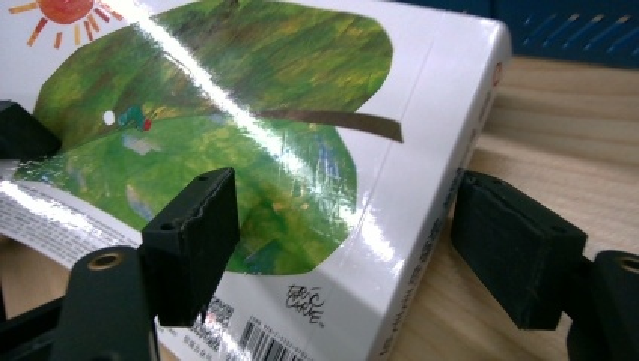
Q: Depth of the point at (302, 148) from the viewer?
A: 9.2 centimetres
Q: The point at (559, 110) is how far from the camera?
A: 11.4 centimetres
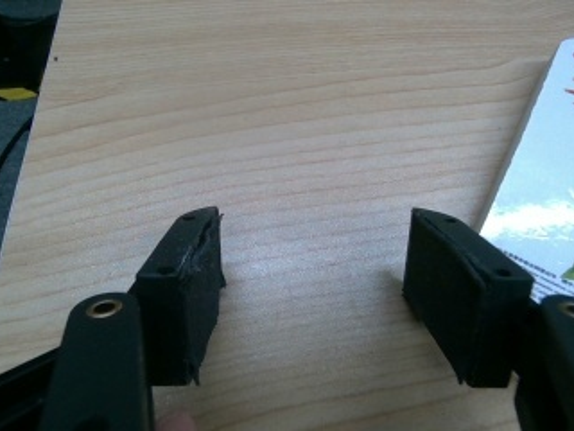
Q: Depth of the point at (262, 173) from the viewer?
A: 13.1 centimetres
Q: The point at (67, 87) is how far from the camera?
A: 15.1 centimetres
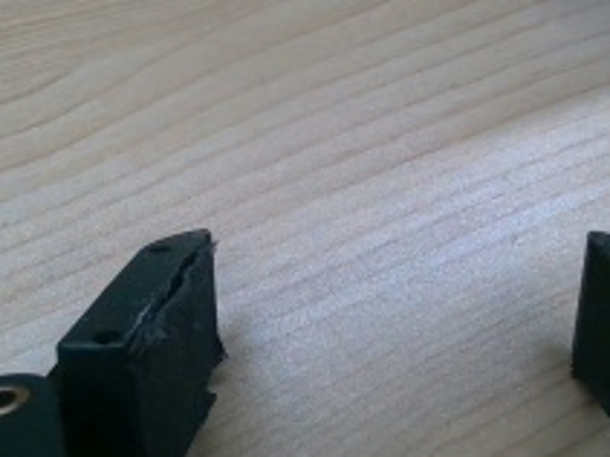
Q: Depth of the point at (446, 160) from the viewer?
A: 12.7 centimetres
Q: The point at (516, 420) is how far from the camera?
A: 10.0 centimetres
